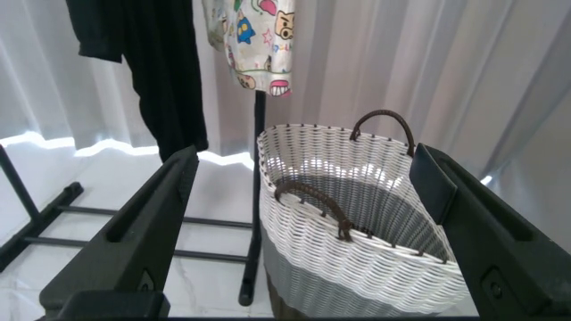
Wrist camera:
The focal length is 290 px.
For this image, is the spot at (369, 67) less than 32 inches away from the camera? (Y/N)

N

Can you see whether the spot at (260, 30) or the spot at (25, 41) is farther from the camera? Tell me briefly.

Looks like the spot at (25, 41).

What's the depth to the spot at (130, 180)? Tell me briefly.

Somewhere near 45.0 inches.

Which is farther away in this picture, the spot at (409, 286) or the spot at (346, 27)? Answer in a sentence.

It would be the spot at (346, 27).

If I drew a straight line from the spot at (369, 67) to the spot at (25, 41), how long would it be? Tell me briefly.

Just about 56.6 inches.

